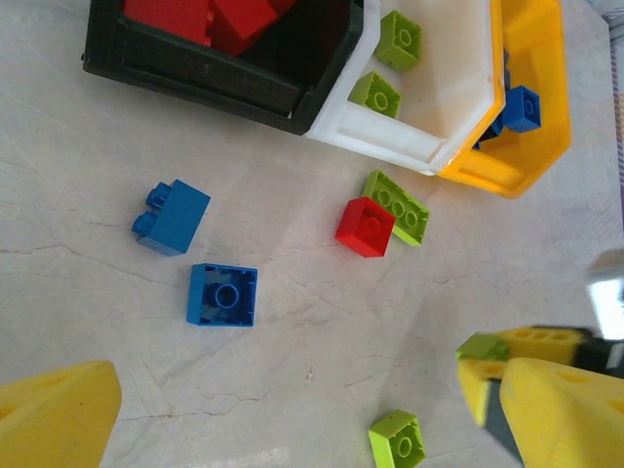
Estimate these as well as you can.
(1) If a finger tracing straight across the picture must touch the small green brick @ (371, 93) before the lime green brick @ (484, 346), does it start from the right or left?
A) right
B) left
Solution: B)
(2) If a card slides sideways across the lens and the small green brick @ (371, 93) is still visible after the lime green brick @ (484, 346) is hidden, which side did the card come from, right or left?
A) left
B) right
Solution: B)
(3) During a right-to-left gripper sweep in the camera's view, is the lime green lego @ (410, 214) reached before or after the gripper's present spot?
A) after
B) before
Solution: B)
